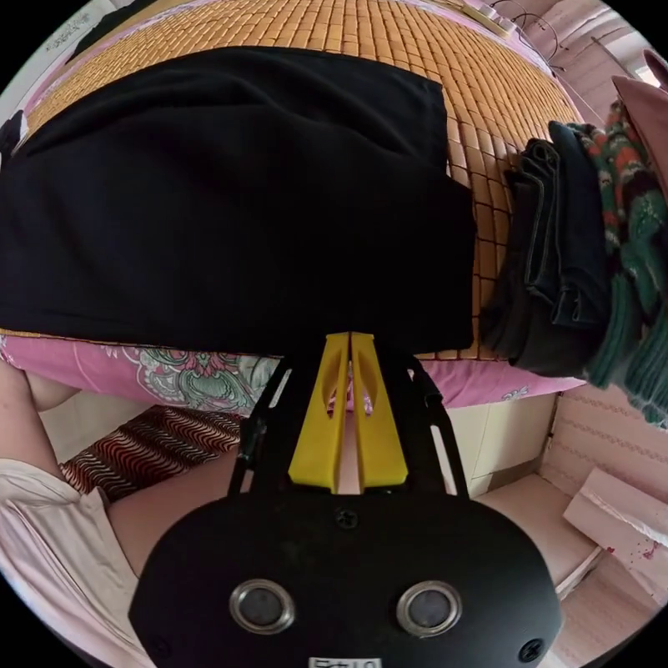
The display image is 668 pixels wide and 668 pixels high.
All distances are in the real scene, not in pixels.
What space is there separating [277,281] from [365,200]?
0.300 feet

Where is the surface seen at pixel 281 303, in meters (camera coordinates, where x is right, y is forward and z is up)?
(-0.038, 0.165, 0.022)

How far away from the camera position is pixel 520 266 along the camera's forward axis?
0.531ft

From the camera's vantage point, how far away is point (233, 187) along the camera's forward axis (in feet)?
0.494

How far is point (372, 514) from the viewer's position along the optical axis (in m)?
0.044

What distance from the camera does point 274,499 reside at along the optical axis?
0.155ft

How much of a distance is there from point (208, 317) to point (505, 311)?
0.241 metres

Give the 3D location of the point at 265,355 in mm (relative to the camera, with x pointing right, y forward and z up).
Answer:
(-52, 173, -16)

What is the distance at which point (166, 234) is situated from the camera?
0.149 metres

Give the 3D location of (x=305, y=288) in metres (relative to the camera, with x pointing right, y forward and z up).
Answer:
(-0.021, 0.165, 0.033)

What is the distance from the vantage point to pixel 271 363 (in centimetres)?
17.4

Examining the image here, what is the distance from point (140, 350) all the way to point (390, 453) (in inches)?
8.39

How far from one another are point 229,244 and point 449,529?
0.192 m

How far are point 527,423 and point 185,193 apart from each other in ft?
4.461

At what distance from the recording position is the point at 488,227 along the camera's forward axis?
182 mm

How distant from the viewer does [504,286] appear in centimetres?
17.2

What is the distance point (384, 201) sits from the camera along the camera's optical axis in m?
0.164

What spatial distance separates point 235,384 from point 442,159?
27.6 cm
